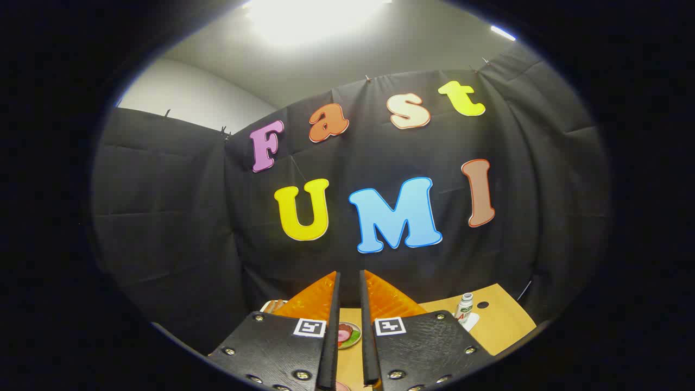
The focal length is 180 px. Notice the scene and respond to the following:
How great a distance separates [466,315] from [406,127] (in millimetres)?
873

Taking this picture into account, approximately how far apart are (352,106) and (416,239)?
73.0cm

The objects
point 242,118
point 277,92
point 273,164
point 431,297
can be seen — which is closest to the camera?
point 431,297

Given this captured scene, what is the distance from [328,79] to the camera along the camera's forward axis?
1644 mm

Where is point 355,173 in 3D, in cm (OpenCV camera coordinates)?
(1.5, -13.7, 72.0)

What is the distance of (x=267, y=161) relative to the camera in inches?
34.76

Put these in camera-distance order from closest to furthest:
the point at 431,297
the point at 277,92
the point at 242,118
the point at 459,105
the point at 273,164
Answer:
the point at 459,105, the point at 431,297, the point at 273,164, the point at 242,118, the point at 277,92

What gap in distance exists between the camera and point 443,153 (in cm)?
61.0

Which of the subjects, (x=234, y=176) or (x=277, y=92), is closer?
(x=234, y=176)

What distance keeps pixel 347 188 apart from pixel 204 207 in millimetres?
885

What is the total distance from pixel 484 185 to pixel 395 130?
17.67 inches

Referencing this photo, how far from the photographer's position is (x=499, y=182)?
0.553 m

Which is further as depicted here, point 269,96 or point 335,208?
point 269,96

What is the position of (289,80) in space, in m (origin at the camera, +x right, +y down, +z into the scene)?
(-0.760, -1.716, 1.581)

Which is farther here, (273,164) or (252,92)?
(252,92)

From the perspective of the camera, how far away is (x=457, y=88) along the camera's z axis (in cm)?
53.8

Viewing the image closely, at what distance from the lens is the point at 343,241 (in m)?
0.754

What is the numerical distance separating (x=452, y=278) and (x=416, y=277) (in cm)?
17.3

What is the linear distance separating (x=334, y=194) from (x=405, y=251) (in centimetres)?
40.2

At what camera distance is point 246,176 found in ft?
2.996

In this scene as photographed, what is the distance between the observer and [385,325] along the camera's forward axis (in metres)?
0.063

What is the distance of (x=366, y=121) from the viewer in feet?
2.278

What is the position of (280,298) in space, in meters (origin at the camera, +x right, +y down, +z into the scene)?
(-0.435, 0.679, 0.883)
